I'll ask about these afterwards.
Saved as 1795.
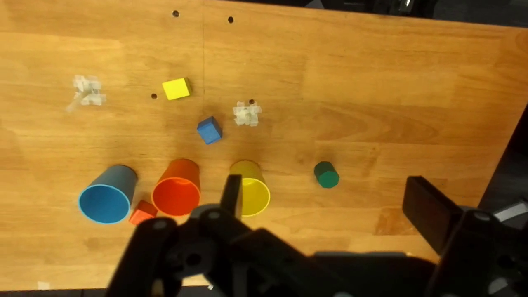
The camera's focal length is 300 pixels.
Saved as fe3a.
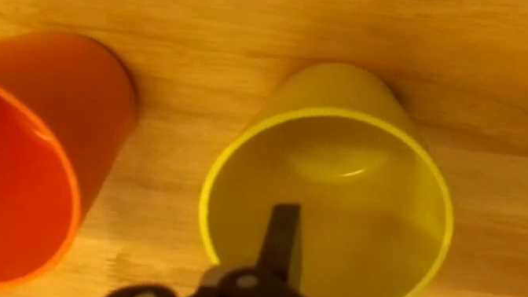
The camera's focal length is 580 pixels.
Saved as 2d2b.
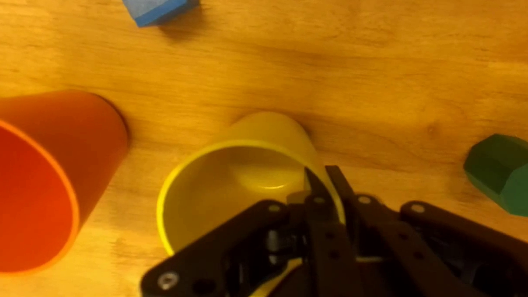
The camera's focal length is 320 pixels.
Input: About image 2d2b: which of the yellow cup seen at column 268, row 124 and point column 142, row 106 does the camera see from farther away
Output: point column 142, row 106
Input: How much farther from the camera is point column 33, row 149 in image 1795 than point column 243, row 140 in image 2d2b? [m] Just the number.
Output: 0.389
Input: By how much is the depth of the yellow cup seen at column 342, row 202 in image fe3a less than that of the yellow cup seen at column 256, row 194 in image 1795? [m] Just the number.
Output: 0.308
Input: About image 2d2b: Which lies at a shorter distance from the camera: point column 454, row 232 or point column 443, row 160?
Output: point column 454, row 232
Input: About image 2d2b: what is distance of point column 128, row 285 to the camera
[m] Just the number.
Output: 0.255
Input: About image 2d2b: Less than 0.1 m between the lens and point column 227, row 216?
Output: No
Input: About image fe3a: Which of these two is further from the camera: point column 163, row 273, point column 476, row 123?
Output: point column 163, row 273
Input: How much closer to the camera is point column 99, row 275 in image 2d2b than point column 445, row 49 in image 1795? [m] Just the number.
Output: 0.253
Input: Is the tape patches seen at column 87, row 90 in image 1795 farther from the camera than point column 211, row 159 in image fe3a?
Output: Yes
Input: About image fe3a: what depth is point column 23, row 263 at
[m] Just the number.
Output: 0.206
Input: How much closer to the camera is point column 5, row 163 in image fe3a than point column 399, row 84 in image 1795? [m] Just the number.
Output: 0.278
